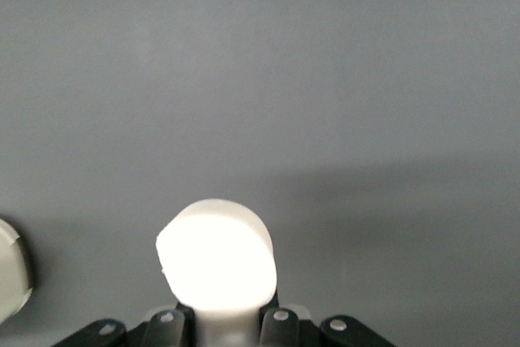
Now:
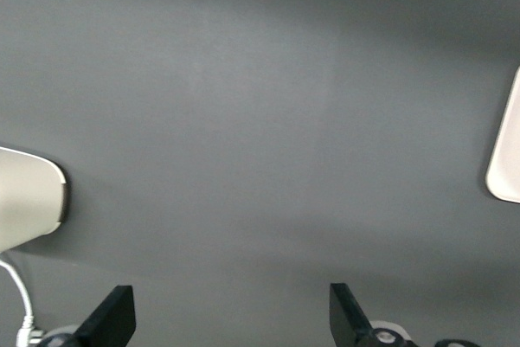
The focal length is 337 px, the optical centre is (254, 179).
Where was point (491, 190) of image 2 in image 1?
out of view
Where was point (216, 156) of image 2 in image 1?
[205, 145]
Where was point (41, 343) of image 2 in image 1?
on the gripper
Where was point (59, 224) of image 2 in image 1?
[29, 294]
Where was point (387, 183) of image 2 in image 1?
[444, 115]
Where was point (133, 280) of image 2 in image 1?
hidden
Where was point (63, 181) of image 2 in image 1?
[14, 237]
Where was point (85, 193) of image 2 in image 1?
[50, 243]
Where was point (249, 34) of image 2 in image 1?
out of view
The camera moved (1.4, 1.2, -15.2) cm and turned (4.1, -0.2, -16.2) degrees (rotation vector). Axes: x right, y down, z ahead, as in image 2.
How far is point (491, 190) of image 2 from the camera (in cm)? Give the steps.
Match in image 1: out of view, so can't triangulate
Depth by eye ≈ 51.8 cm
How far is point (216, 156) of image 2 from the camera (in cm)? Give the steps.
Match in image 1: (205, 145)
Lens distortion: small
Without the rotation = (205, 145) rotated by (-4.1, 0.2, 16.2) degrees = (214, 157)
Disparity in x = 214 - 216 = -2 px, too small to triangulate
Depth by eye ≈ 54.9 cm
